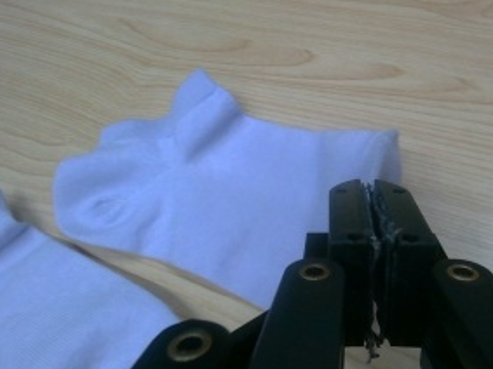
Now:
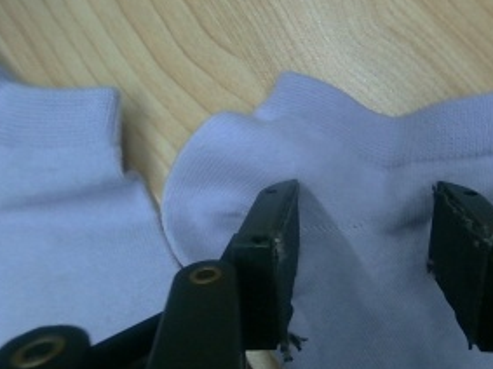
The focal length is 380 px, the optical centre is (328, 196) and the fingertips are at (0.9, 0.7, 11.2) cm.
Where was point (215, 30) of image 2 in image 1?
[48, 140]
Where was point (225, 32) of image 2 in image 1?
[54, 137]
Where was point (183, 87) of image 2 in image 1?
[42, 175]
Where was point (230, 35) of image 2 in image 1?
[58, 137]
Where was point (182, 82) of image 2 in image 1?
[40, 173]
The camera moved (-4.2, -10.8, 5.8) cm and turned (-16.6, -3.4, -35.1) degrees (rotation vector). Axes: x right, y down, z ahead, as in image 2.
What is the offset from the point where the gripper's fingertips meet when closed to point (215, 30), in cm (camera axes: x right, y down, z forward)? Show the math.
Match in image 1: (48, 140)
Lens distortion: small
Without the rotation = (48, 140) rotated by (16.6, 3.4, 35.1) degrees = (166, -139)
Parallax in y = -139 - 30 = -169 px
Pixels from centre = -139 - 196 = -335 px
Depth = (focal length * move down - pixels from centre * move ahead) / parallax = (380 * (-10.8) - (-335) * 5.8) / (-169) = (-4104 - (-1943)) / (-169) = -2161 / (-169) = 12.8 cm
Right of the camera = (x - centre x) * depth / focal length = (215 - 328) * 12.8 / 380 = -3.8 cm
Down from the camera = (y - centre y) * depth / focal length = (30 - 196) * 12.8 / 380 = -5.6 cm
From the fingertips = (right, down, depth) - fingertips = (-3.8, -5.6, 12.8) - (0.9, 0.7, 11.2) = (-4.7, -6.3, 1.6) cm
Between the fingers? no
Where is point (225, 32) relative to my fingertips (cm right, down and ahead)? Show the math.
Match in image 1: (54, 137)
Lens distortion: small
Without the rotation = (54, 137) rotated by (16.6, 3.4, 35.1) degrees = (173, -139)
Parallax in y = -139 - 32 = -171 px
Pixels from centre = -139 - 196 = -335 px
Depth = (focal length * move down - pixels from centre * move ahead) / parallax = (380 * (-10.8) - (-335) * 5.8) / (-171) = (-4104 - (-1943)) / (-171) = -2161 / (-171) = 12.6 cm
Right of the camera = (x - centre x) * depth / focal length = (225 - 328) * 12.6 / 380 = -3.4 cm
Down from the camera = (y - centre y) * depth / focal length = (32 - 196) * 12.6 / 380 = -5.4 cm
From the fingertips = (right, down, depth) - fingertips = (-3.4, -5.4, 12.6) - (0.9, 0.7, 11.2) = (-4.3, -6.1, 1.4) cm
Between the fingers? no
